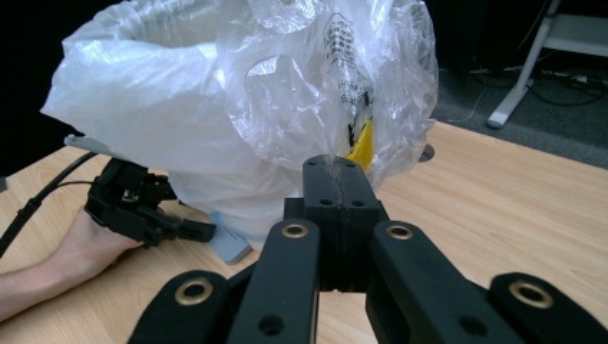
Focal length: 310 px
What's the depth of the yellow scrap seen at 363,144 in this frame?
Roughly 131 millimeters from the viewpoint.
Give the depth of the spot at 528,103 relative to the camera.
1521 millimeters or so.
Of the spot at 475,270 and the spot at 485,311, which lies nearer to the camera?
The spot at 485,311, by the look of it.
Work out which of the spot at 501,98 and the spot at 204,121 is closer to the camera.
The spot at 204,121 is the nearer one.
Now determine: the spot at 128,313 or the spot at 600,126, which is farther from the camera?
Probably the spot at 600,126.
